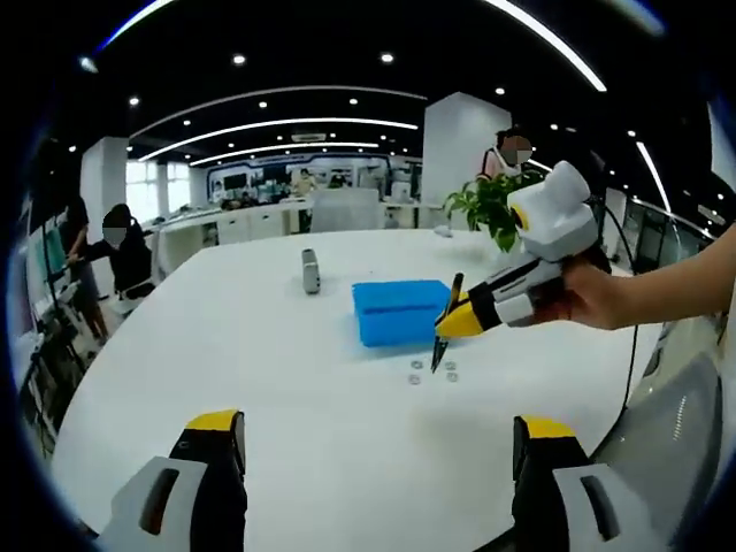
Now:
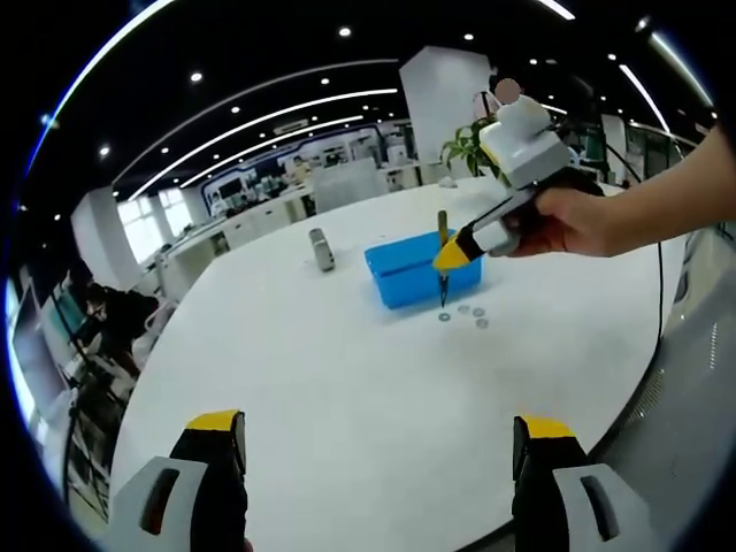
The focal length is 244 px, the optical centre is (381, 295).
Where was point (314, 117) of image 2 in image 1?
[332, 134]
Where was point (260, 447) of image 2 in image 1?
hidden
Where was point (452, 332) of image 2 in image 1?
[422, 382]
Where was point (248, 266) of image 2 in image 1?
[235, 266]
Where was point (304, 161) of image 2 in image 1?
[310, 175]
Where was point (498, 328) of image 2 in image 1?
[468, 384]
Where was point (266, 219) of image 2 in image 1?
[261, 222]
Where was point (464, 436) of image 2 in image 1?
[419, 480]
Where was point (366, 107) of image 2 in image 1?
[383, 137]
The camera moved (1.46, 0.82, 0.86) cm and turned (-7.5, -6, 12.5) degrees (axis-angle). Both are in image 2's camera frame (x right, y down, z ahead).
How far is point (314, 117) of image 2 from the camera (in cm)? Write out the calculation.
Match in image 1: (332, 134)
Lens distortion: too large to triangulate
Depth by eye ≈ 392.9 cm
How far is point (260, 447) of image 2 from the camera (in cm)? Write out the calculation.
Match in image 1: hidden, so can't triangulate
Depth by eye ≈ 19.8 cm
